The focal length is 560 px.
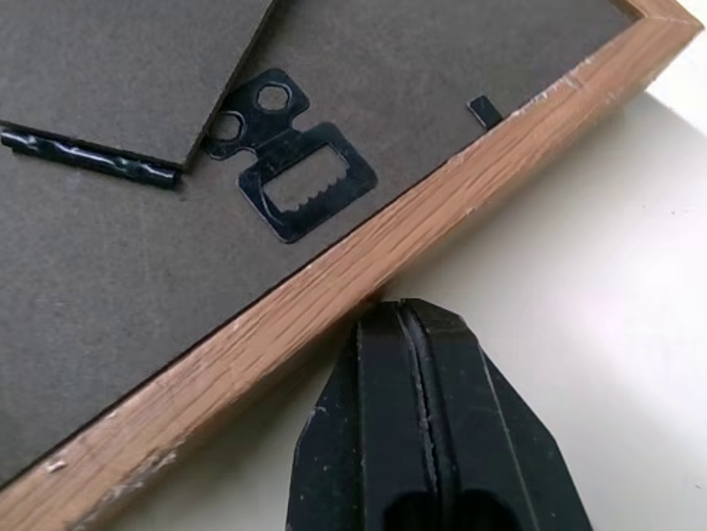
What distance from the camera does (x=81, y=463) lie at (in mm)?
73

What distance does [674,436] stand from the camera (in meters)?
0.099

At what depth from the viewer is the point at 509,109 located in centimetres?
10.2

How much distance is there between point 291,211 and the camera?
0.299 ft

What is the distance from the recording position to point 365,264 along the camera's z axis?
0.283 feet

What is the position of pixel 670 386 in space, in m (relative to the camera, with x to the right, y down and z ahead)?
(0.058, 0.022, 0.103)

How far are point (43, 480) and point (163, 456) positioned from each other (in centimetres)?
1.6

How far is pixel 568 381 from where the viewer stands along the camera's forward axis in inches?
4.03

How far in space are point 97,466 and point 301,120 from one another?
0.063 meters

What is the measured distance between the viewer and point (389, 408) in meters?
0.066

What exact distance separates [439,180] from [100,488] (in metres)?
0.067

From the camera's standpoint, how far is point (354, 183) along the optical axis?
0.094 m

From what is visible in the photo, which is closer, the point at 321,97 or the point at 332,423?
the point at 332,423

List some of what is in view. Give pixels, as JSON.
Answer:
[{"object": "sawtooth hanger", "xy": [301, 180]}]

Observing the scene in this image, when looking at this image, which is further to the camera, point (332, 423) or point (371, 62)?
point (371, 62)

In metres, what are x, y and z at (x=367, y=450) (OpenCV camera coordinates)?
(0.001, 0.020, 0.061)

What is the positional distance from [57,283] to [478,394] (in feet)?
0.206
